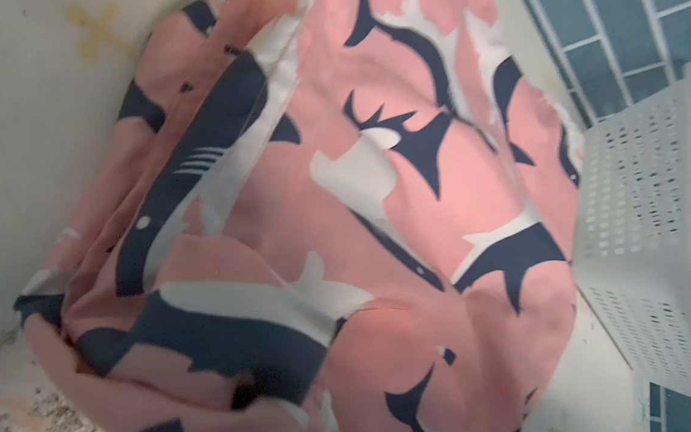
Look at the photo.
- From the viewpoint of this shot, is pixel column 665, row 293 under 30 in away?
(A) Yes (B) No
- A
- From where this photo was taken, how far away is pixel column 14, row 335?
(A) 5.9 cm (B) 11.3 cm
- B
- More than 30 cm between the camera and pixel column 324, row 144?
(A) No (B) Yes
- A
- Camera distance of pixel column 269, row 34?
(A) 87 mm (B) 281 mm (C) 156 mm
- C
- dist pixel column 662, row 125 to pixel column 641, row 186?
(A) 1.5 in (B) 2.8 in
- B
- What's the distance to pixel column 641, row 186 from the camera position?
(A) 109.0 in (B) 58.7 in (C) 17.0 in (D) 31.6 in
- C
